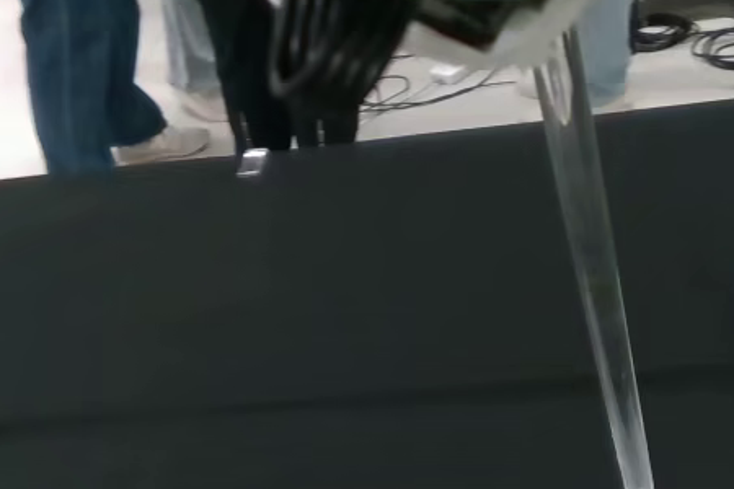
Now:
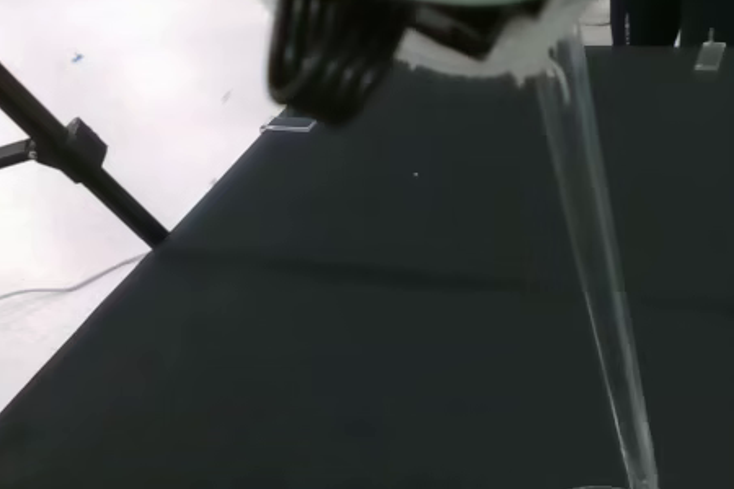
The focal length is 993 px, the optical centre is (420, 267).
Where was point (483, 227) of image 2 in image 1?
[23, 366]
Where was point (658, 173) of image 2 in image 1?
[198, 283]
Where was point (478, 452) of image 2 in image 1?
out of view
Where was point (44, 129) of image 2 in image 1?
out of view
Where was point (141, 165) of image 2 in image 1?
out of view
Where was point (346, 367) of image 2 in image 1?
out of view
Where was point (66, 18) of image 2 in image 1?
out of view
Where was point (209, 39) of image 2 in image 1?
out of view
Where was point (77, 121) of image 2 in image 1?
out of view
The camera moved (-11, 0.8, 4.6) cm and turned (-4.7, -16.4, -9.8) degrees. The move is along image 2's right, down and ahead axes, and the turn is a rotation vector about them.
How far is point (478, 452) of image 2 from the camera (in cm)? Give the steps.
In image 1: out of view, so can't triangulate
Depth by eye ≈ 51.2 cm
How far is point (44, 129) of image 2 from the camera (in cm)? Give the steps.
In image 1: out of view, so can't triangulate
Depth by eye ≈ 68.3 cm
